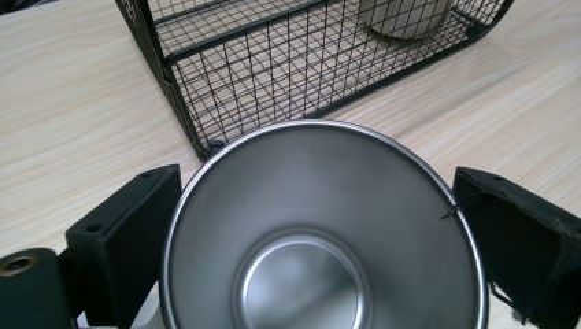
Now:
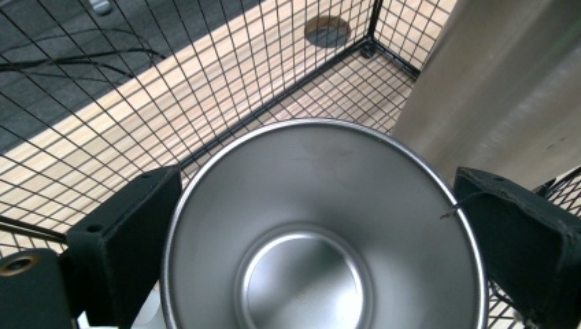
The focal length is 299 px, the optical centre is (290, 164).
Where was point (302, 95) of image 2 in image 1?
out of view
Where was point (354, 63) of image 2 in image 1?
out of view
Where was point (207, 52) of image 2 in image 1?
out of view
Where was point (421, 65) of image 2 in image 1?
out of view
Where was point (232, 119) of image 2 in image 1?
out of view
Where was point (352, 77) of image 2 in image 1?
out of view
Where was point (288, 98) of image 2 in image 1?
out of view
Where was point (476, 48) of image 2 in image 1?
out of view
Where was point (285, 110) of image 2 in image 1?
out of view
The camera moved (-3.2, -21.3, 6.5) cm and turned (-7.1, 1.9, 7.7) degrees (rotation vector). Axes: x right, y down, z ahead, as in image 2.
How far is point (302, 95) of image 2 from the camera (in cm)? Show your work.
In image 1: out of view, so can't triangulate
Estimated depth ~ 27.9 cm
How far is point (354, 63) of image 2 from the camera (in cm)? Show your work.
In image 1: out of view, so can't triangulate
Estimated depth ~ 29.5 cm
